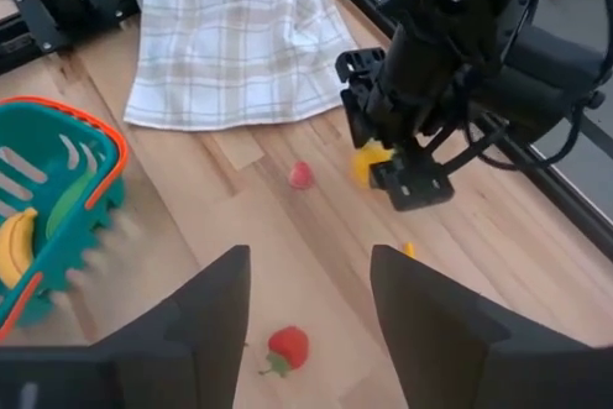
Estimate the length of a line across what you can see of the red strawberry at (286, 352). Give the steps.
Actual size ≈ 4.9 cm
Opposite edges: (280, 376), (294, 326)
Size in pixels = √((294 − 280)² + (376 − 326)²) = 52 px
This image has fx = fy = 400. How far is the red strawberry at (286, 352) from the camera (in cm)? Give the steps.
Depth = focal length × actual size ÷ size in pixels = 400 × 4.9 ÷ 52 = 37.7 cm
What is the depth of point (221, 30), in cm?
53.5
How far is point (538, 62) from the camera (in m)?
0.261
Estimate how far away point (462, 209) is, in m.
0.475
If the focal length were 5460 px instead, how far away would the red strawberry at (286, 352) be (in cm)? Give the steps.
Depth = focal length × actual size ÷ size in pixels = 5460 × 4.9 ÷ 52 = 514.5 cm
